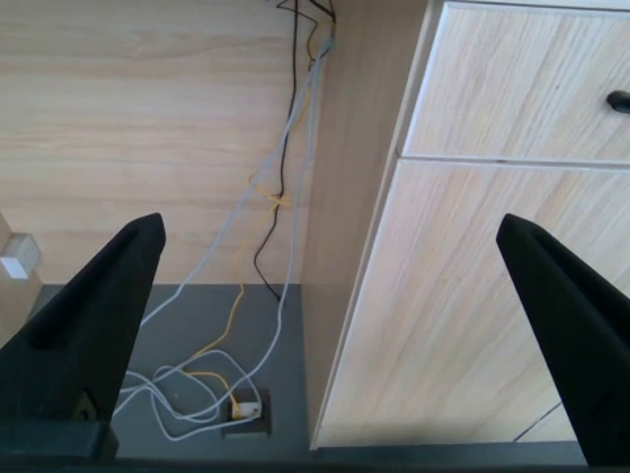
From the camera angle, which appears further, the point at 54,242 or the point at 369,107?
the point at 54,242

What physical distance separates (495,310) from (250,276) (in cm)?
74.5

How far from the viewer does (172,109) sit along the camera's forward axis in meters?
0.85

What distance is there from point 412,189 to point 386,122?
6.5cm

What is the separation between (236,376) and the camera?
104.0 cm

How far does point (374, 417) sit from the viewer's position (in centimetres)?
77.5

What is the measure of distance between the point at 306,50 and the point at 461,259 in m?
0.48

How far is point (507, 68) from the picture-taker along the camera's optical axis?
0.34m

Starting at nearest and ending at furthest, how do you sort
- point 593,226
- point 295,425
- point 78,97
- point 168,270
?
point 593,226
point 78,97
point 295,425
point 168,270

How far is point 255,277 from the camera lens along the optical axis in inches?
46.97

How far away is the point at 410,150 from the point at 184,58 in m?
0.56

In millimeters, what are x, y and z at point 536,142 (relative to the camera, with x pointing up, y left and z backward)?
(79, -186, -385)

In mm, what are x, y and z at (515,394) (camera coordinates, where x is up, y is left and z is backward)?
(-259, -324, -730)

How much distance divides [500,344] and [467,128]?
14.51 inches

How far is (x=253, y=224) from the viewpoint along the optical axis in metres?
1.06

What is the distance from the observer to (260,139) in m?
0.90

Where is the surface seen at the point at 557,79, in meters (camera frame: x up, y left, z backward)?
(0.118, -0.182, -0.346)

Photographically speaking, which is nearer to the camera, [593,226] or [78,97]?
[593,226]

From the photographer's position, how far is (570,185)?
1.382ft

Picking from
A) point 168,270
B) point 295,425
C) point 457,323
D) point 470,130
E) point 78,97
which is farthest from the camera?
point 168,270

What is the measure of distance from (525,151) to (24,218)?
105.4cm

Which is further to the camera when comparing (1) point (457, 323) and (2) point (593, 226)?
(1) point (457, 323)

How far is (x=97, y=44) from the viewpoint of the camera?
0.76 meters
